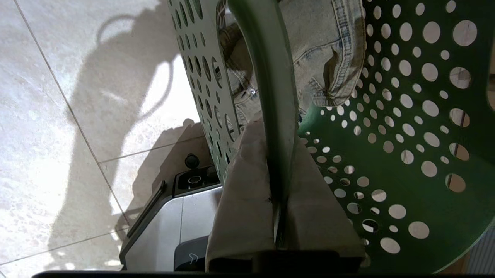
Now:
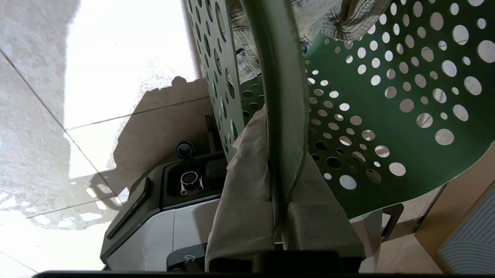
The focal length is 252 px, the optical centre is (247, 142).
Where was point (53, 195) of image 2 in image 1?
[77, 226]
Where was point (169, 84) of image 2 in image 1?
[181, 124]
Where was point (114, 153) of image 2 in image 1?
[133, 184]
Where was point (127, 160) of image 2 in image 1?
[142, 191]
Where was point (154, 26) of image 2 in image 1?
[172, 82]
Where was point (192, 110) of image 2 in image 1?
[198, 146]
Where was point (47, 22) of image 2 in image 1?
[101, 82]
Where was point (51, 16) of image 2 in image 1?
[104, 77]
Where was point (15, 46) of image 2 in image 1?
[77, 98]
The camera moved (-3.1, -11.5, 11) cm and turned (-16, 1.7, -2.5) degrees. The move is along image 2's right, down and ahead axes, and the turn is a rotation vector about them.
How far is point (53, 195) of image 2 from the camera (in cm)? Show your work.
Match in image 1: (77, 226)
Lens distortion: small
Corrected for the turn = (77, 226) rotated by (16, -1.7, 2.5) degrees = (72, 146)
Shift in y = 146 − 195 = -49 px
Pixels from centre = 146 − 142 = 4 px
Depth = (focal length × move down − pixels from centre × move ahead) / shift = (252 × (-11.5) − 4 × 11) / (-49) = (-2898 − 44) / (-49) = -2942 / (-49) = 60.0 cm
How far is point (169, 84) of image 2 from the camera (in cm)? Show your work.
Match in image 1: (181, 124)
Lens distortion: small
Corrected for the turn = (181, 124) rotated by (16, -1.7, 2.5) degrees = (171, 46)
Shift in y = 46 − 84 = -38 px
Pixels from centre = 46 − 142 = -96 px
Depth = (focal length × move down − pixels from centre × move ahead) / shift = (252 × (-11.5) − (-96) × 11) / (-38) = (-2898 − (-1056)) / (-38) = -1842 / (-38) = 48.5 cm
